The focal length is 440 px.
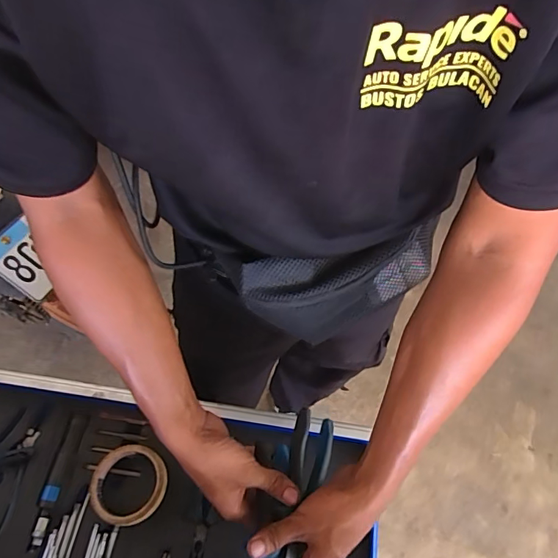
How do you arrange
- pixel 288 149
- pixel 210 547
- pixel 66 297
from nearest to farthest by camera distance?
pixel 288 149, pixel 66 297, pixel 210 547

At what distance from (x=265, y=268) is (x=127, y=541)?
0.395 metres

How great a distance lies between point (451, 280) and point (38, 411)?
58.3 cm

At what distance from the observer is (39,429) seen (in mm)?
621

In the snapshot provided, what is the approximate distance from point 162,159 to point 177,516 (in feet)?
1.500

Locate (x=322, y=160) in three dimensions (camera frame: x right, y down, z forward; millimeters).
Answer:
(28, -77, 287)

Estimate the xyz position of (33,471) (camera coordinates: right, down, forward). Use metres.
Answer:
(-0.322, 0.253, 0.590)

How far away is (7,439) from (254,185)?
541mm

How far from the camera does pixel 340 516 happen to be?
0.420 m

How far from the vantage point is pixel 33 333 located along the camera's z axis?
4.829 feet

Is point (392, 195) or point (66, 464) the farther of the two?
point (66, 464)

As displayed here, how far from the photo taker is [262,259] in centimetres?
43.7

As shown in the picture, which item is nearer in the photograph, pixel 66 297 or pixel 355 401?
pixel 66 297

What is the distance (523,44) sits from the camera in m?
0.216

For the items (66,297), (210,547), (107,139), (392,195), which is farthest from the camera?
(210,547)

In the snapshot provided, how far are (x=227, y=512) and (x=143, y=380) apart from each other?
169mm

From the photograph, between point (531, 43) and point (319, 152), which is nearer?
point (531, 43)

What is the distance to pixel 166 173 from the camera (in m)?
0.344

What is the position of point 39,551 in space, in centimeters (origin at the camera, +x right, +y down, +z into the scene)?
(-29.2, 33.3, 55.0)

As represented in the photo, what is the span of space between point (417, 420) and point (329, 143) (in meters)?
0.253

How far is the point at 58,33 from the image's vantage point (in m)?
0.222

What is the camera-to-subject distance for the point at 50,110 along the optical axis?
0.274 metres

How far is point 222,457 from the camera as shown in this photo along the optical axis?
1.490 ft
